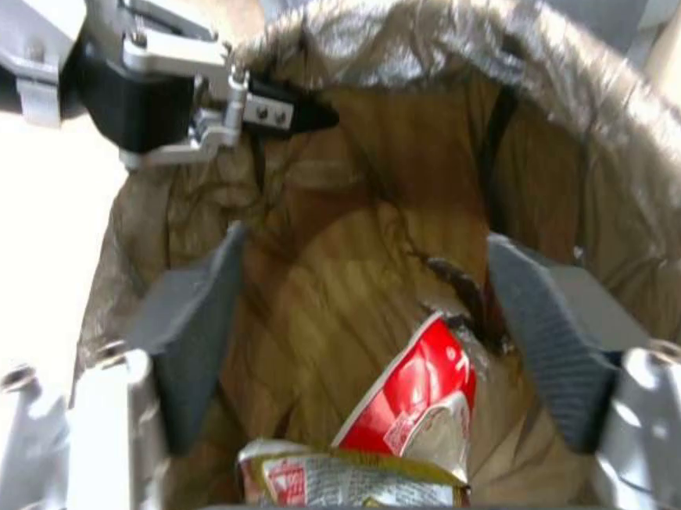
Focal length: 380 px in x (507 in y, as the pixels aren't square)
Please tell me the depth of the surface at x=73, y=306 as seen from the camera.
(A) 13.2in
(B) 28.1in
(B)

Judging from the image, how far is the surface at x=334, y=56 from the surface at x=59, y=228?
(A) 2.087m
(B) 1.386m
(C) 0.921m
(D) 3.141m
(C)

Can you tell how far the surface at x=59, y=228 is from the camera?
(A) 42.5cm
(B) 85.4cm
(B)

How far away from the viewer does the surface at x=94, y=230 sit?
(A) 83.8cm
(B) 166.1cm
(A)

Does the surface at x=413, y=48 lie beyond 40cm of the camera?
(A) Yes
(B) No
(B)

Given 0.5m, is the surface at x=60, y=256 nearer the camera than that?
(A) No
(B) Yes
(A)

